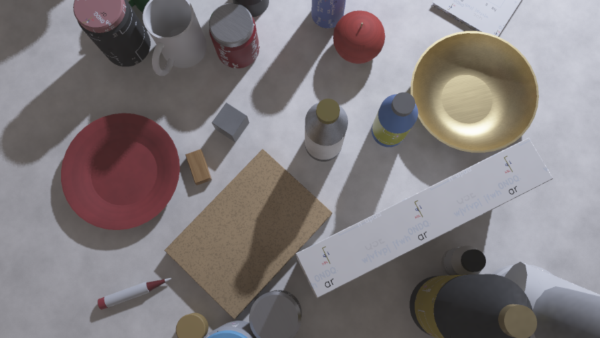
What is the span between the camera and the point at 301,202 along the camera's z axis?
32.26 inches

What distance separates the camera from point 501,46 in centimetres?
85.2

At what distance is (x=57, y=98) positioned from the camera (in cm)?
87.8

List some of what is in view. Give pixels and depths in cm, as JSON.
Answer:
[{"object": "plate", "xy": [120, 171], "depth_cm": 85.0}, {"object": "bottle", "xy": [472, 307], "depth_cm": 55.8}, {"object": "jar", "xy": [114, 29], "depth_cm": 77.2}, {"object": "mug", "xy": [171, 25], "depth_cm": 88.0}]

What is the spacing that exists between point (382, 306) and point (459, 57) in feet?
1.333

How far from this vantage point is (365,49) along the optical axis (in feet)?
2.708

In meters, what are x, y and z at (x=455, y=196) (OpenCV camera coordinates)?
(0.179, 0.031, 0.635)

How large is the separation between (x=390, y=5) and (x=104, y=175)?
1.753 ft

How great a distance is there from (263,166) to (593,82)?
54.2 cm

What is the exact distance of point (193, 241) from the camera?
809mm

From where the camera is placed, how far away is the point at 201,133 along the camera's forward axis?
0.865 metres

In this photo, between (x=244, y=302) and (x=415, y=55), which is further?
(x=415, y=55)

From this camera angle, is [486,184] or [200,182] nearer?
[486,184]

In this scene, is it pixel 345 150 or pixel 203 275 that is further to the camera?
pixel 345 150

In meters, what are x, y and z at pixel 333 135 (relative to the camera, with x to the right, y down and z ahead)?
(0.045, -0.045, 0.727)

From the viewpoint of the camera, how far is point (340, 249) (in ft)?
2.046

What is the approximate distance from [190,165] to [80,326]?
0.284 metres

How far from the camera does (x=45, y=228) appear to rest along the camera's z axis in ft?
2.747
